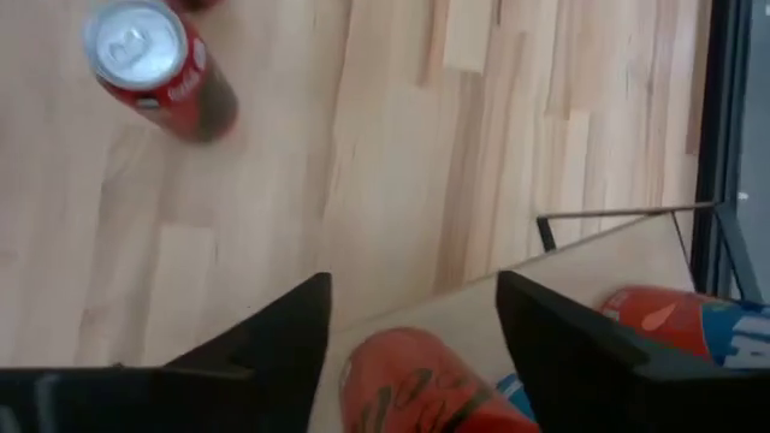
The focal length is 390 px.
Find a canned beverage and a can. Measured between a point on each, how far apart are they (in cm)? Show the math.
Canned beverage: at (153, 65), depth ≈ 21.9 cm
Can: at (717, 328), depth ≈ 15.9 cm
Difference in the image plane ≈ 29.9 cm
Depth difference = 21.9 − 15.9 = 6.0 cm
Straight-line distance = √(difference in the image plane² + depth difference²) = √(29.9² + 6.0²) = 30.5 cm
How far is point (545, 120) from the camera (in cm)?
38.9
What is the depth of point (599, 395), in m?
0.06
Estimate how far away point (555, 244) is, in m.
0.39
